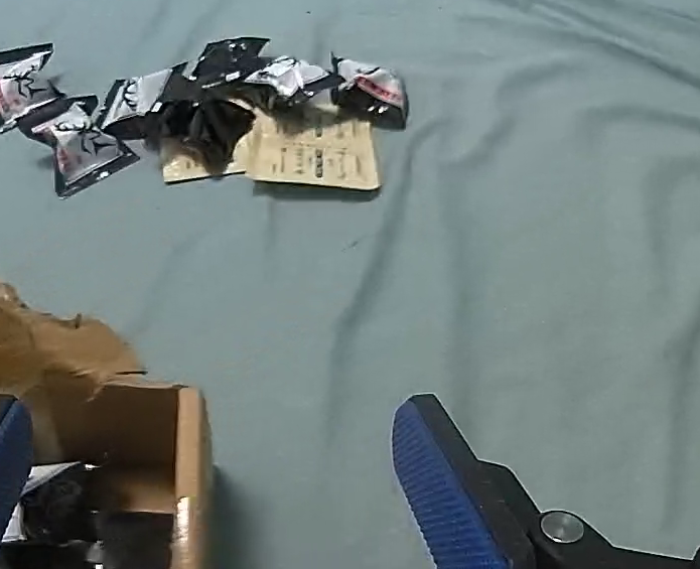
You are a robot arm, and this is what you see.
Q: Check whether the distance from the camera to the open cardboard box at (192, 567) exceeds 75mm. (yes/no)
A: yes
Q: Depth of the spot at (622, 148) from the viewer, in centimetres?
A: ~40.7cm
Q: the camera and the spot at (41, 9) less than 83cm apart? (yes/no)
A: yes
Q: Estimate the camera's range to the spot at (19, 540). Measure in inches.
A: ~7.5in
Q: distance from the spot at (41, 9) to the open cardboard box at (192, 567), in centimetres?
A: ~54.5cm
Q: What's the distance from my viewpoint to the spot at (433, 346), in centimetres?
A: ~30.0cm
